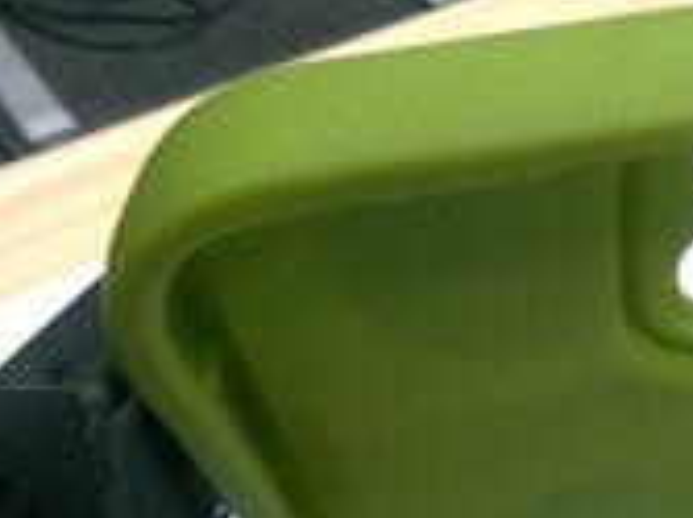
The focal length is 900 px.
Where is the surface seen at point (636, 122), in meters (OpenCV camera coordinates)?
(0.018, -0.009, 0.054)

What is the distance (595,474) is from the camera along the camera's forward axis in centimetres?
9.0

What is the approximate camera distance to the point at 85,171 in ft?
1.47

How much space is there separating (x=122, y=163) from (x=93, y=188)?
19mm

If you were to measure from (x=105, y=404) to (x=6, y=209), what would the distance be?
38.3 cm

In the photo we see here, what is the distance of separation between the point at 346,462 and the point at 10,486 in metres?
0.03

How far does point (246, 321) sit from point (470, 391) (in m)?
0.02

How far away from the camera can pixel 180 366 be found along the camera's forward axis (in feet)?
0.22

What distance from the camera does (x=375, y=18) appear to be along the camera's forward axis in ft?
5.47

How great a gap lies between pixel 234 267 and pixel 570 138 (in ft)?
0.10

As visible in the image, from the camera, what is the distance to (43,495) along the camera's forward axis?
76mm

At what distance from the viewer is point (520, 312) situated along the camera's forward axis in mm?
77

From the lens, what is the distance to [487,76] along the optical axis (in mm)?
59

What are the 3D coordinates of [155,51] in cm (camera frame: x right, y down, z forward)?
(-31.1, -35.3, 160.1)

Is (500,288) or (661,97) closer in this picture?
(661,97)

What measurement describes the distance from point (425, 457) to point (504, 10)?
0.48m

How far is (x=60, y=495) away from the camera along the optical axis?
0.247 ft

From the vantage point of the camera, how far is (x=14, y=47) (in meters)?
1.61

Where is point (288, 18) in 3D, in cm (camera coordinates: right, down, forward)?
(-9.9, -43.9, 167.1)
